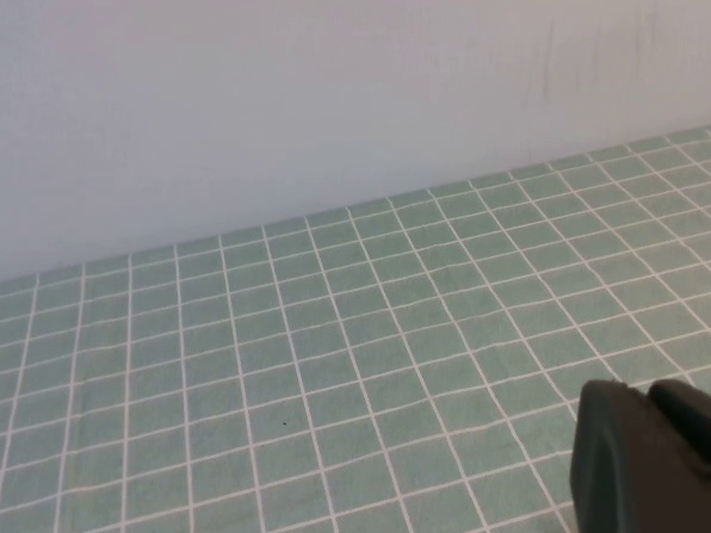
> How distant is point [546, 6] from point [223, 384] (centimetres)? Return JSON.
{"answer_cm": 48.6}
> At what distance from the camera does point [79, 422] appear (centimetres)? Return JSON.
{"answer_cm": 59.1}
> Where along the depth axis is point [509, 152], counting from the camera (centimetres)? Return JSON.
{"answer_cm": 82.2}
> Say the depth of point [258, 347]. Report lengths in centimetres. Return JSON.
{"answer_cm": 63.9}
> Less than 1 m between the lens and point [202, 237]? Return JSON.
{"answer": true}
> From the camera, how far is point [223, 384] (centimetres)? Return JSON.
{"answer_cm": 60.7}
